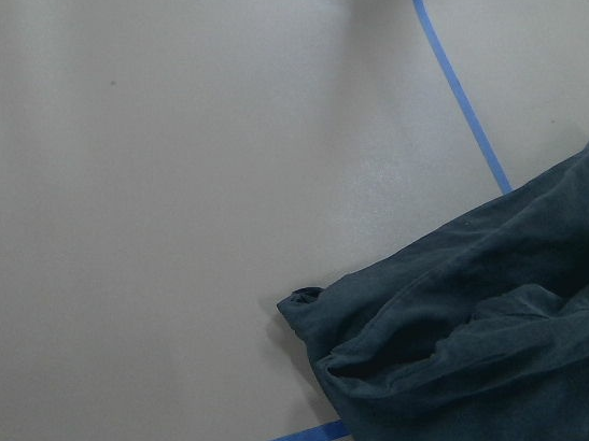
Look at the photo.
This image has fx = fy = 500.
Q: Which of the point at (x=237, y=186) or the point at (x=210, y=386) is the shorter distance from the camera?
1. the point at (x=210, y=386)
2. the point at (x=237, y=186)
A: 1. the point at (x=210, y=386)
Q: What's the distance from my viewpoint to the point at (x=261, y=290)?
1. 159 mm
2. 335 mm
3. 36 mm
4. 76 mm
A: 2. 335 mm
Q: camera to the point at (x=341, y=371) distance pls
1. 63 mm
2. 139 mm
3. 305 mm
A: 3. 305 mm
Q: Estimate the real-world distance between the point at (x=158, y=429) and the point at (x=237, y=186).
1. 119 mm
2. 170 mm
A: 2. 170 mm
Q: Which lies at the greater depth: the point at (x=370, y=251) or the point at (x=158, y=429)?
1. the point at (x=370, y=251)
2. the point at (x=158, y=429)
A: 1. the point at (x=370, y=251)
